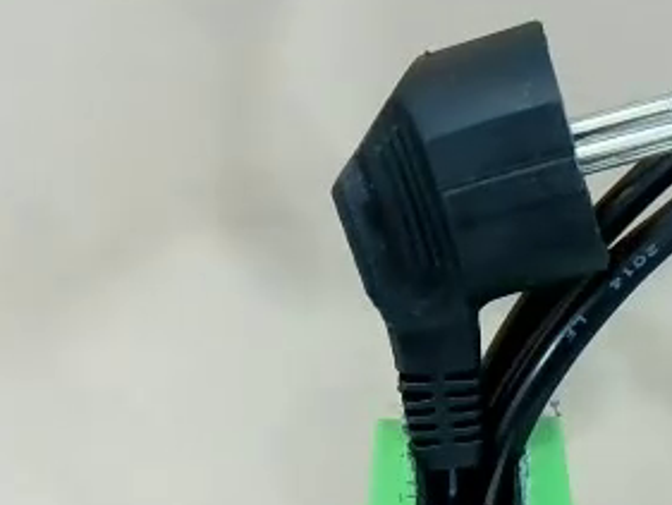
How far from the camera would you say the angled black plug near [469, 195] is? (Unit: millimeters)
About 113 millimeters.

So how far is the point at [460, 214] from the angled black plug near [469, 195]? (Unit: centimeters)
I get 0.3 centimeters.

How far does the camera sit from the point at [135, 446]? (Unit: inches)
Maybe 11.9 inches.

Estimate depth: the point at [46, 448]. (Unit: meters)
Around 0.306 meters.

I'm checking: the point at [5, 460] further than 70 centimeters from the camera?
no

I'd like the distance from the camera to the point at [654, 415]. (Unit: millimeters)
Around 281 millimeters.

